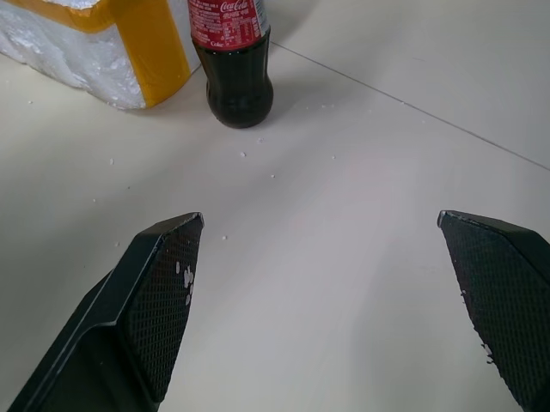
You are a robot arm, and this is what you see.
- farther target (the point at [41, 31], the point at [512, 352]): the point at [41, 31]
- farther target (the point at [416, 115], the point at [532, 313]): the point at [416, 115]
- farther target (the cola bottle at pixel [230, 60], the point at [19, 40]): the point at [19, 40]
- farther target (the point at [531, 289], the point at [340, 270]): the point at [340, 270]
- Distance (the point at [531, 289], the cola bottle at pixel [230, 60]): 218mm
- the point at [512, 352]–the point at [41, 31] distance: 333mm
